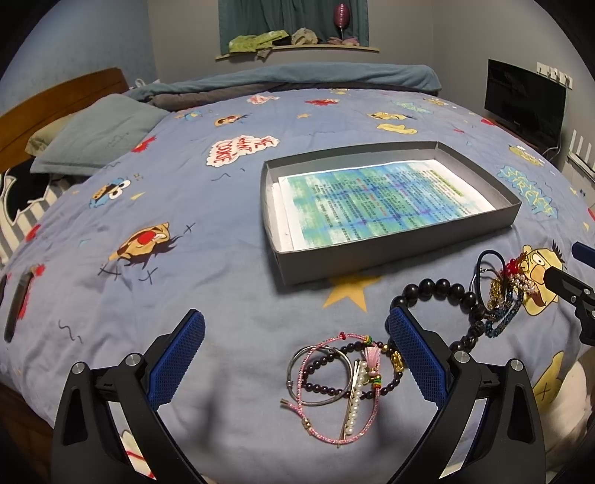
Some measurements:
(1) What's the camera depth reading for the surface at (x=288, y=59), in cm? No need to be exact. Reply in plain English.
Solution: The estimated depth of the surface at (x=288, y=59) from the camera is 168cm.
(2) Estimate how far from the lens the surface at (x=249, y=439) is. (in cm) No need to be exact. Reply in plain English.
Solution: Looking through the camera, the surface at (x=249, y=439) is about 11cm away.
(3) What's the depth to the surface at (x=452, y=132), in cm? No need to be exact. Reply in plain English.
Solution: From the viewpoint of this photo, the surface at (x=452, y=132) is 46cm away.
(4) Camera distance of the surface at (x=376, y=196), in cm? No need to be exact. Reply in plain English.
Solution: The surface at (x=376, y=196) is at a depth of 26cm.
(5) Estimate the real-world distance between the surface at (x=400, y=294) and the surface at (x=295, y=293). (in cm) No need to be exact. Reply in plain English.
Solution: distance from the surface at (x=400, y=294) to the surface at (x=295, y=293) is roughly 9cm
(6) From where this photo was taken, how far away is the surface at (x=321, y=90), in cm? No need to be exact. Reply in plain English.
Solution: The distance from the camera to the surface at (x=321, y=90) comes out to 94cm.
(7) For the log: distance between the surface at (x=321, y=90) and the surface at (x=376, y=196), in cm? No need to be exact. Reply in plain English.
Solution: As the crow flies, the surface at (x=321, y=90) to the surface at (x=376, y=196) is 98cm.
